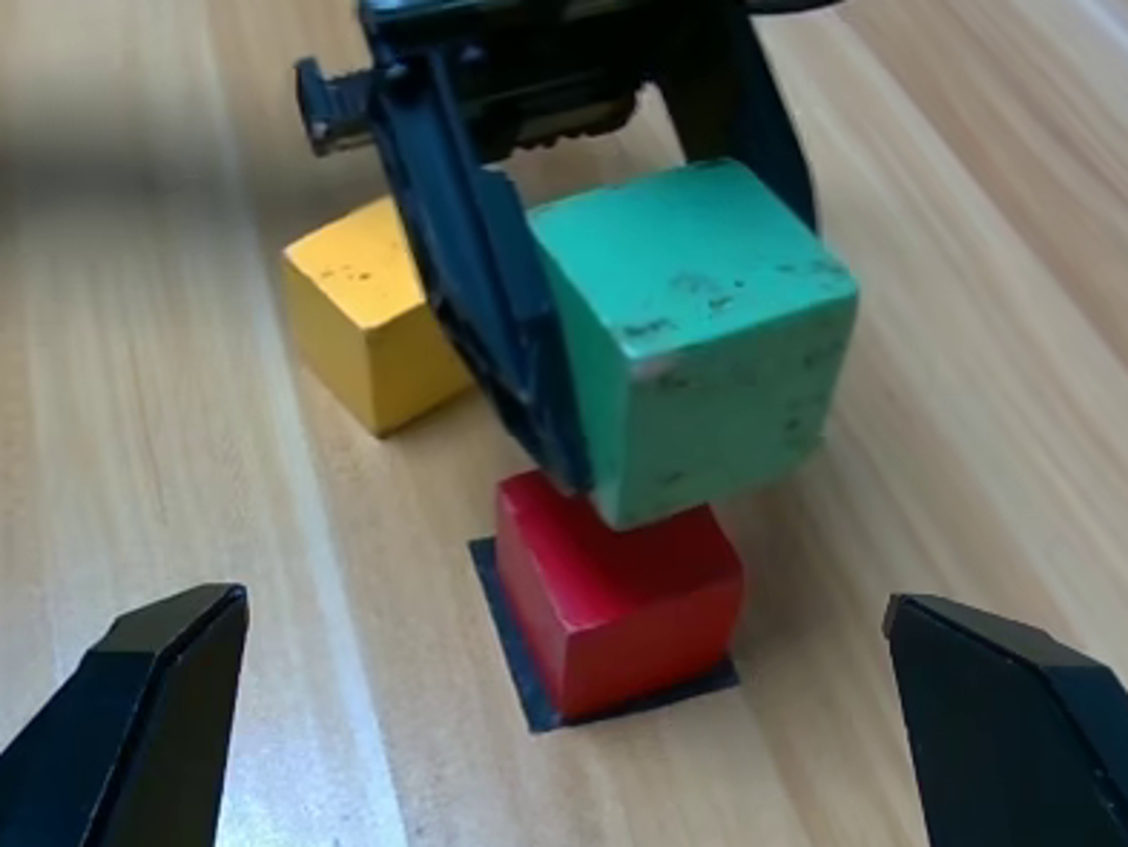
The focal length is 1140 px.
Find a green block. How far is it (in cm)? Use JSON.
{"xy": [707, 308], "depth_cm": 18.0}
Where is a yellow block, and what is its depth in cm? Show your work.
Location: (368, 337)
Edge pixels: (325, 230), (408, 419)
Size in the image = √((408 − 325)² + (419 − 230)²) = 206 px
Real size ≈ 5.2 cm
Depth = focal length × real size / size in the image = 1140 × 5.2 / 206 = 28.8 cm
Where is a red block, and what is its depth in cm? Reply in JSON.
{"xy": [624, 615], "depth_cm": 22.5}
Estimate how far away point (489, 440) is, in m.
0.30
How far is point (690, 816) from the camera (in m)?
0.24
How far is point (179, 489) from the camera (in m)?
0.29
